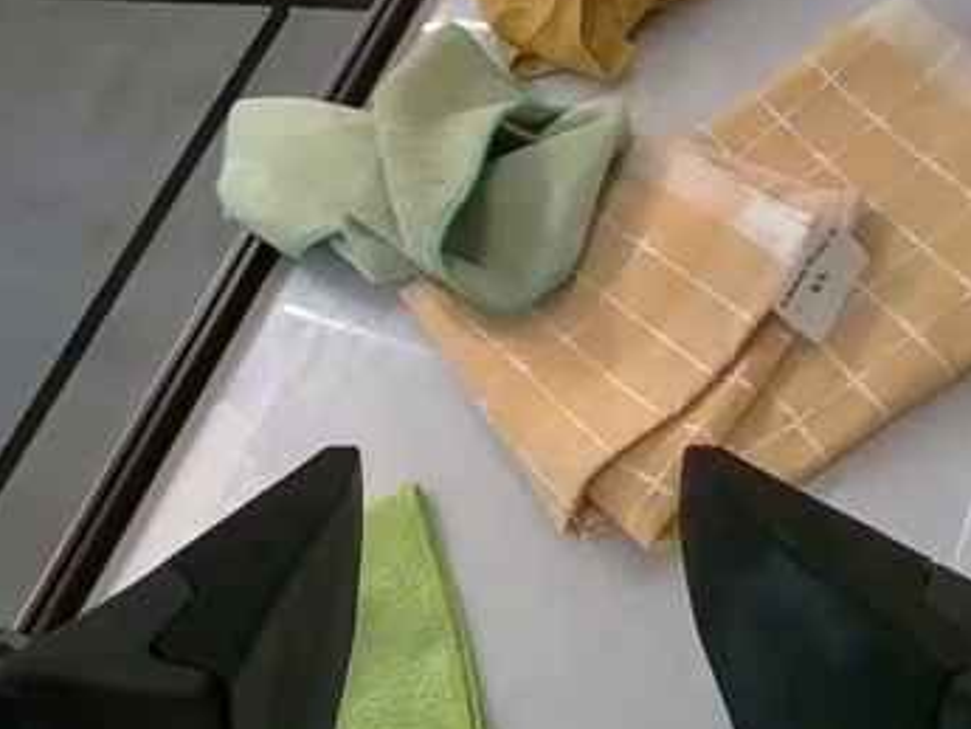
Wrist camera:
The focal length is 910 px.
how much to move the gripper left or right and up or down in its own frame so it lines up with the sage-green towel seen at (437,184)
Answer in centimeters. left 1.7, down 3.3
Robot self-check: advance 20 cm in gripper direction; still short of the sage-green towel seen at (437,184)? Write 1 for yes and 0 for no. 1
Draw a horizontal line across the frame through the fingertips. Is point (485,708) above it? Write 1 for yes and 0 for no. 0
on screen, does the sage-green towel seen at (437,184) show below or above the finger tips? above
